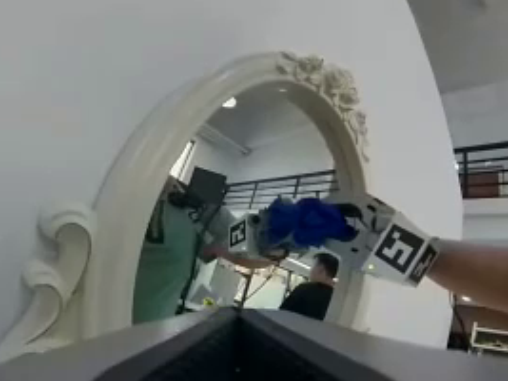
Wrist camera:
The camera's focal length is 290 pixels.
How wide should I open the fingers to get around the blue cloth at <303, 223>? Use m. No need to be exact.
0.08 metres
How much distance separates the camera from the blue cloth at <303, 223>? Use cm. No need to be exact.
Around 44 centimetres.
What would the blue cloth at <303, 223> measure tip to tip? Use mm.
Looks like 140 millimetres.
